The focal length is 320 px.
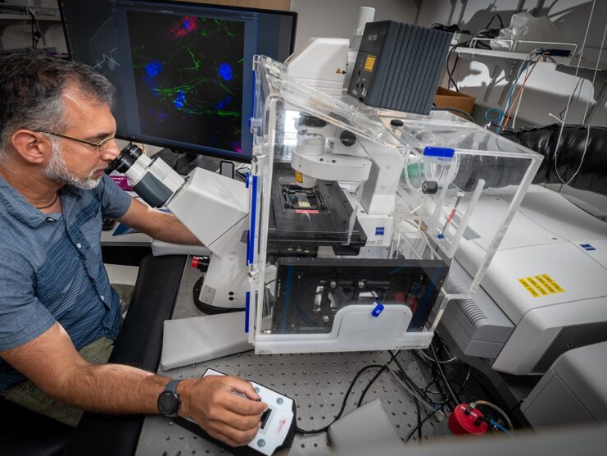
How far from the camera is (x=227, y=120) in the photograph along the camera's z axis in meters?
1.25

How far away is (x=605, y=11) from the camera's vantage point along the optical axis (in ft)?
4.52

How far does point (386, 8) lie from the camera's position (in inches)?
125

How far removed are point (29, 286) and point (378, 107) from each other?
891 millimetres

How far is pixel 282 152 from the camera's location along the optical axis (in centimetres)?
76

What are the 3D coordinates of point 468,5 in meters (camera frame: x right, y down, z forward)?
(1.20, -1.62, 2.40)

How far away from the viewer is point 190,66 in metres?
1.18

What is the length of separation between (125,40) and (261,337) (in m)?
1.20

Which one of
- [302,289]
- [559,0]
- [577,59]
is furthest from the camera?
[559,0]

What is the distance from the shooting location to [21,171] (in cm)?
75

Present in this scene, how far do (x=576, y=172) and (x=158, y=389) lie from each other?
132 centimetres

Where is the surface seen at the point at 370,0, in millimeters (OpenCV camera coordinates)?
(641, -2200, 3143)

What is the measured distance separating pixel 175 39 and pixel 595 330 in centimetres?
148

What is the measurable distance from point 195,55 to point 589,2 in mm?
1692

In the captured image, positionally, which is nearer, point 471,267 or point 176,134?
point 471,267

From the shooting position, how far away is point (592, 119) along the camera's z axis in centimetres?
140

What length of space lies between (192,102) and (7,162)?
0.67m

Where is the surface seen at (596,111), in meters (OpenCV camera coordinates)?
(1.20, -0.48, 1.39)

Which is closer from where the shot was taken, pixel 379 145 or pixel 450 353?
pixel 379 145

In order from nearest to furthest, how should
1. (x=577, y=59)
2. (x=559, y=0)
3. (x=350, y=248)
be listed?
(x=350, y=248) → (x=577, y=59) → (x=559, y=0)

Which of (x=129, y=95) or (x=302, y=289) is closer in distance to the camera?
(x=302, y=289)

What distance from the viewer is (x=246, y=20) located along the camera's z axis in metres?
1.08

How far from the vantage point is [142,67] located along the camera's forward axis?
3.97 feet
